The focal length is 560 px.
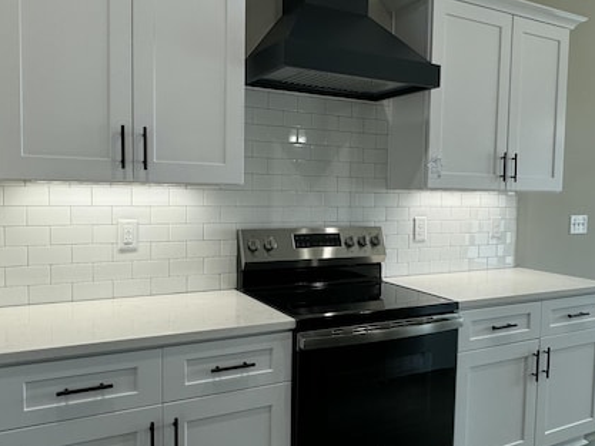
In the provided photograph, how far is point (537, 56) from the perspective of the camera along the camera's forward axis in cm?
290

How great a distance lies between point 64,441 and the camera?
1.76 m

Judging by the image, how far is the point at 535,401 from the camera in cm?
268

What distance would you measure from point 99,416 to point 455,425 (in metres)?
1.50

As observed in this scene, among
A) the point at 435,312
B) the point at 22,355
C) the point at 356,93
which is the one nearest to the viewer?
the point at 22,355

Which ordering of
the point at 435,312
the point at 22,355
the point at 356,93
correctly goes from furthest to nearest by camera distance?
the point at 356,93 > the point at 435,312 > the point at 22,355

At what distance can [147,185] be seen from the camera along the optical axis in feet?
7.97

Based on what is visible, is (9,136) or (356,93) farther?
(356,93)

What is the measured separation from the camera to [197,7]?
2.15 m

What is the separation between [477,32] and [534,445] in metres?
2.06

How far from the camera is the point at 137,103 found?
2076mm

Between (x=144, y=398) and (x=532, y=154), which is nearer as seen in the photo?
(x=144, y=398)

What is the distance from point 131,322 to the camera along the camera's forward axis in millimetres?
2001

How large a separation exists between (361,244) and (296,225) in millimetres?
364

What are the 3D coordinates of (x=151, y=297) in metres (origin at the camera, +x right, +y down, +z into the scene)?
(-0.61, 0.32, 2.45)

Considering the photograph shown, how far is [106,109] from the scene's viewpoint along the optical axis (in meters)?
2.04

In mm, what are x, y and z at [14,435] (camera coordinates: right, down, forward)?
(-819, 620, 1705)

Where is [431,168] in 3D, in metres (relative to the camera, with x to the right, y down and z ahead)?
(0.64, -0.26, 2.65)

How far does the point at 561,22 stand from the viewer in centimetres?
295

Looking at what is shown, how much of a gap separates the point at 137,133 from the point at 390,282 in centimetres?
146

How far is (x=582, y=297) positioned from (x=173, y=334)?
6.84ft

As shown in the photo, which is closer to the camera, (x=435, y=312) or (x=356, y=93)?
(x=435, y=312)

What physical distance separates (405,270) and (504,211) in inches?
31.4
